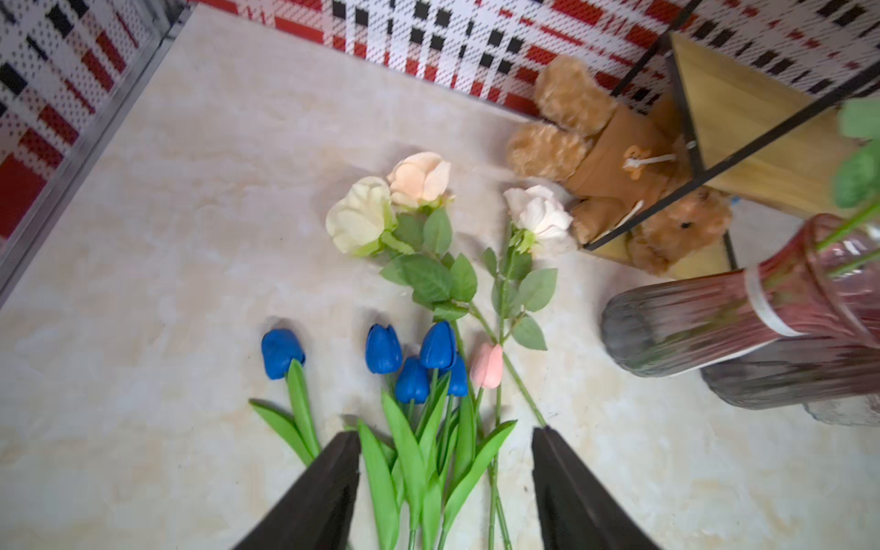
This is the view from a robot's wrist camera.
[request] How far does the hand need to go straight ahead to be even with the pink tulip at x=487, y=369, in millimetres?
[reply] 175 mm more.
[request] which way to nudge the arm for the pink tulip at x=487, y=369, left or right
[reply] Right, no doubt.
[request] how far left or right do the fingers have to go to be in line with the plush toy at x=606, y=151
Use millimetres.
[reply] That's 203 mm to the right.
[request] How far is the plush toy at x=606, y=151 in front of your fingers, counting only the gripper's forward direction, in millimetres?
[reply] Looks like 348 mm.
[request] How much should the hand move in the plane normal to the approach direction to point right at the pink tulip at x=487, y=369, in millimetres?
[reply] It's 43 mm to the right and 136 mm down in the gripper's frame.
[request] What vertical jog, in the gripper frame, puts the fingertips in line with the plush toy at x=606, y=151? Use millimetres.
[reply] The TCP, moving up or down in gripper coordinates to center on the plush toy at x=606, y=151, needs to go 38 mm up.
